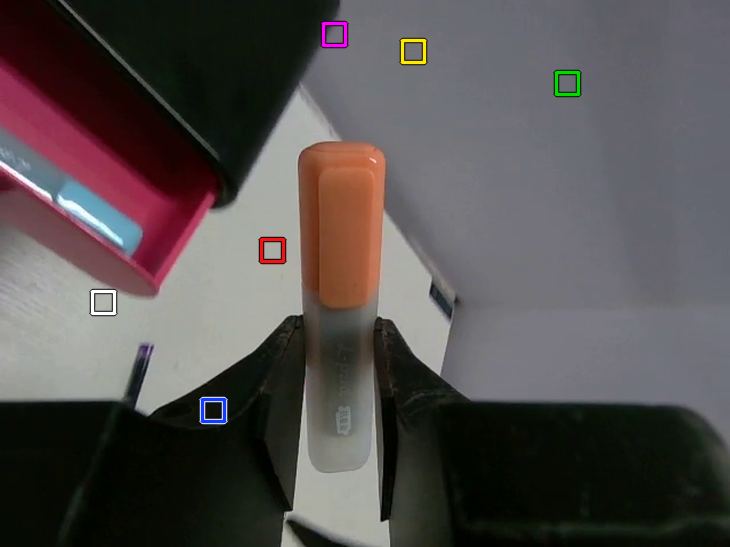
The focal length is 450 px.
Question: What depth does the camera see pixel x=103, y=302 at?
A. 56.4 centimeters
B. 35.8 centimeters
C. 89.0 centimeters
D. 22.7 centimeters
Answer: B.

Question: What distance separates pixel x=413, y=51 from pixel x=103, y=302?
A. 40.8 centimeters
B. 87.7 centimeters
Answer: A.

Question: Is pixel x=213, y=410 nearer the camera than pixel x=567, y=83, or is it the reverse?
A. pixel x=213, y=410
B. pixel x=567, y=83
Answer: A.

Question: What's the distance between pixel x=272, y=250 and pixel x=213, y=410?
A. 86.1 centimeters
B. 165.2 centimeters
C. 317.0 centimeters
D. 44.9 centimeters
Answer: D.

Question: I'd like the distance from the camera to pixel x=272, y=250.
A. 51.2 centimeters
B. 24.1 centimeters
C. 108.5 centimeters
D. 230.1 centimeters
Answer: A.

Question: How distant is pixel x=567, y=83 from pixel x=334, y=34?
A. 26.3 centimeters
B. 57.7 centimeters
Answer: A.

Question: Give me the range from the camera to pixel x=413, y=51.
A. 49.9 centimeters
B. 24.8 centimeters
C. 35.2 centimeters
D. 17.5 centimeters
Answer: A.

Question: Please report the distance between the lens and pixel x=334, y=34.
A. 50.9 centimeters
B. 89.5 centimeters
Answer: A.

